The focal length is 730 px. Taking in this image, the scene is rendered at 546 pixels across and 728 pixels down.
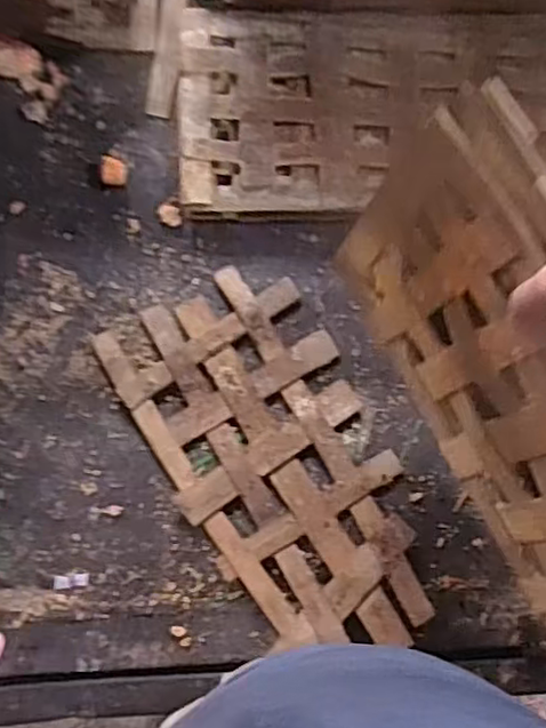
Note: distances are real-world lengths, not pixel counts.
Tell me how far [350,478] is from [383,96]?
1.449ft

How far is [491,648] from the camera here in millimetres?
742

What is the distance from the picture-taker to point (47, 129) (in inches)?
35.99

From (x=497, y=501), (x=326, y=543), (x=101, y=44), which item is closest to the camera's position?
(x=497, y=501)

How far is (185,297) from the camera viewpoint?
858mm

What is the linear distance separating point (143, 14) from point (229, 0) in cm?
9.9

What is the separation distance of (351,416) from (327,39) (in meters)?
0.438

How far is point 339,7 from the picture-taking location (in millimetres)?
939

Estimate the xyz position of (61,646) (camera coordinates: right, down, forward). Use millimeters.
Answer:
(-217, 294, 745)

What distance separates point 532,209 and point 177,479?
0.464 metres

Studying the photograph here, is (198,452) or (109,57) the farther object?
(109,57)

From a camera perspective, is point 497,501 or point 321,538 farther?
point 321,538

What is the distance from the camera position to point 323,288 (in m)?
0.860

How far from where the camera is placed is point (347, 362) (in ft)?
2.744

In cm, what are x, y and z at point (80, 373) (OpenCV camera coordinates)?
(-20.3, 1.8, 83.4)

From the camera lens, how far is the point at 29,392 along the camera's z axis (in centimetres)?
83.2

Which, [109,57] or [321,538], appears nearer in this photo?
[321,538]

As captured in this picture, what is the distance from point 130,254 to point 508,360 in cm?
48.4

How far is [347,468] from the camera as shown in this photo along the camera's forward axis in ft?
2.600

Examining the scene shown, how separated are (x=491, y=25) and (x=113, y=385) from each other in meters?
0.627

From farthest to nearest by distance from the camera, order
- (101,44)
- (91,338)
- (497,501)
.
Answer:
1. (101,44)
2. (91,338)
3. (497,501)

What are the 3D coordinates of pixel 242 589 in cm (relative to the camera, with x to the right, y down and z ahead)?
(-3.1, 24.0, 75.3)

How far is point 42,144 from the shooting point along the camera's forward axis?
0.910m
